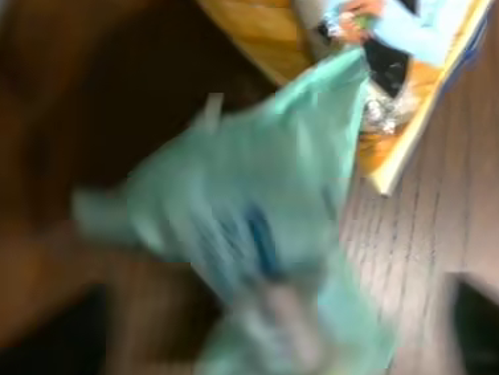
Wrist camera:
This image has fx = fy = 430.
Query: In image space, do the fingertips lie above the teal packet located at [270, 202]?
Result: No.
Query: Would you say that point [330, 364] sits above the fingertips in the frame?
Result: No.
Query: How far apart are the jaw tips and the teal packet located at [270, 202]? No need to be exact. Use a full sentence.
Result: From the end effector fingertips to the teal packet located at [270, 202] it is 0.03 m.
